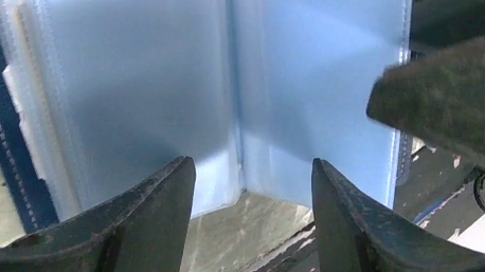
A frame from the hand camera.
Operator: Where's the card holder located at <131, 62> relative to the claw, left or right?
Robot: left
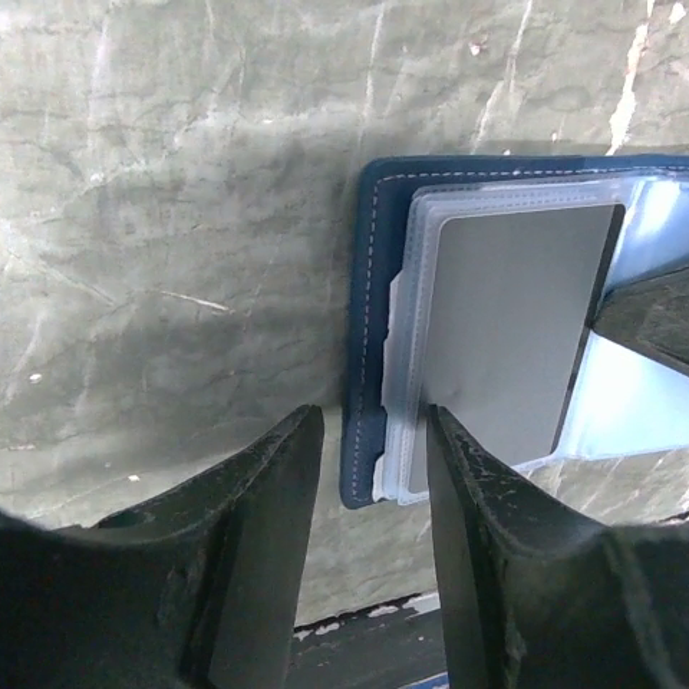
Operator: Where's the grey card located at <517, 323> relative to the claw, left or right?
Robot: right
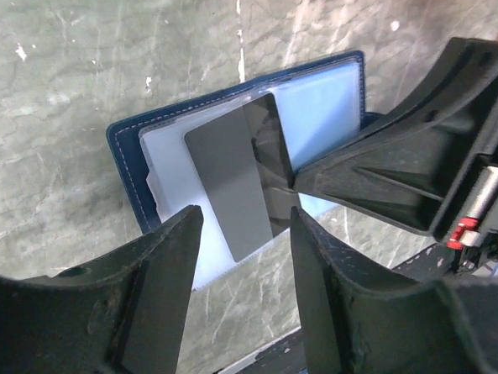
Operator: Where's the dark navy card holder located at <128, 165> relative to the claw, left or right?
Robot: left
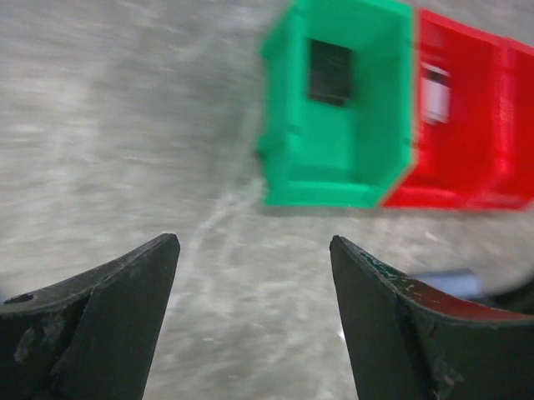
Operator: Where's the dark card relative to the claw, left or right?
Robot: right
